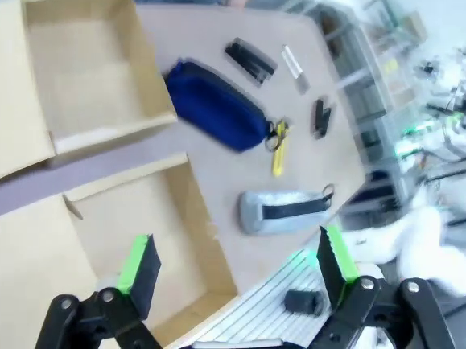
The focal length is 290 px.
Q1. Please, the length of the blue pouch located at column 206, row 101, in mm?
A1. 209

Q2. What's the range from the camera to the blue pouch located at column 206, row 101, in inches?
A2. 20.0

